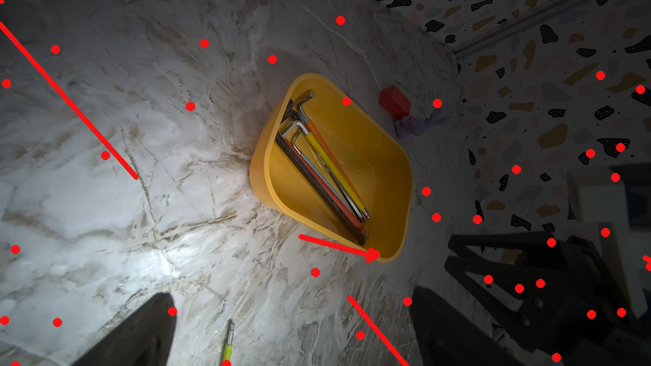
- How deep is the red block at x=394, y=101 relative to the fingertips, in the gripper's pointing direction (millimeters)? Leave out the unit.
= 381
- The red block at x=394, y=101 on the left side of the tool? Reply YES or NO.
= NO.
